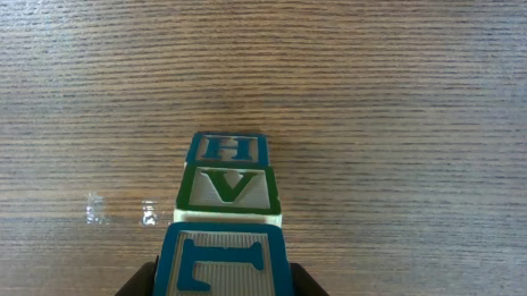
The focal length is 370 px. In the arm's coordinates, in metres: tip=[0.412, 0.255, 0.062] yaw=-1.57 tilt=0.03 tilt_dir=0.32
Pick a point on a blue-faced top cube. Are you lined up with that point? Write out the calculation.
Blue-faced top cube: at (220, 265)
Where the gripper would land: (226, 162)
Error right in the picture: about -0.001 m
Error up in the picture: about 0.012 m (measured in the arm's xy plane; from this camera angle, the point appears below the landing spot)
Picture right, in the arm's axes = (cos(yaw), sin(yaw)) = (cos(-1.57), sin(-1.57)) = (0.001, -1.000)
Picture up, in the arm's axes = (-sin(yaw), cos(yaw)) = (1.000, 0.001)
Move = error right * picture right + error up * picture up = -0.001 * (0.001, -1.000) + 0.012 * (1.000, 0.001) = (0.012, 0.001) m
Goal = tip + move = (0.412, 0.255) + (0.012, 0.001) = (0.424, 0.256) m
Distance to move = sqrt(0.012^2 + 0.001^2) = 0.012 m
Lined up (within 0.02 m)? 0.012 < 0.02, so yes
